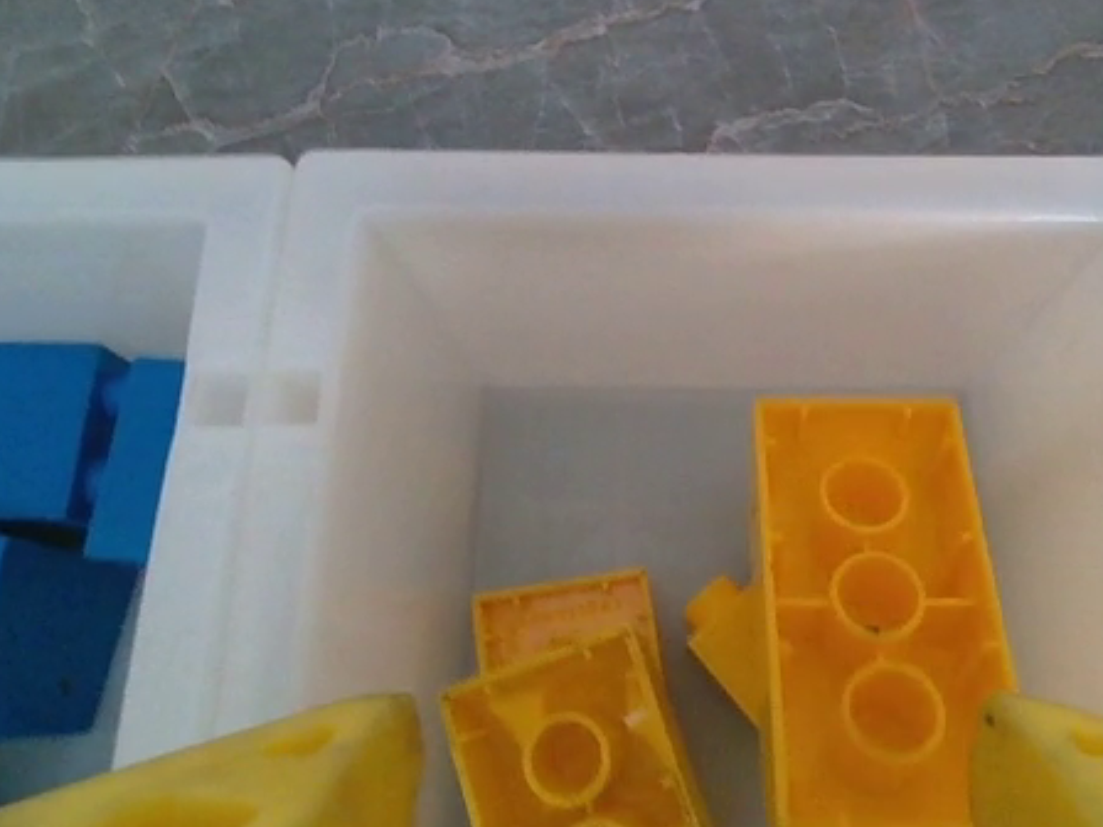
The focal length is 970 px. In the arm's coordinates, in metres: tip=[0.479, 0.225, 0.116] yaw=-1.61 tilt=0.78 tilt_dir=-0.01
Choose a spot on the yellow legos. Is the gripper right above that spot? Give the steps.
Yellow legos: pixel (865, 614)
Spot straight below the gripper: (715, 727)
Gap right in the picture ≈ 0.021 m
Gap up in the picture ≈ 0.016 m
Picture right, in the arm's axes = (cos(yaw), sin(yaw)) = (cos(-1.61), sin(-1.61)) = (-0.039, -0.999)
Picture up, in the arm's axes = (-sin(yaw), cos(yaw)) = (0.999, -0.039)
Move = gap right × picture right + gap up × picture up = 0.021 × (-0.039, -0.999) + 0.016 × (0.999, -0.039) = (0.015, -0.022) m
Goal = tip + move = (0.479, 0.225) + (0.015, -0.022) = (0.494, 0.203) m
Length of the move = √(0.015² + (-0.022)²) = 0.027 m
Lined up (within 0.02 m)? 0.027 ≥ 0.02, so no
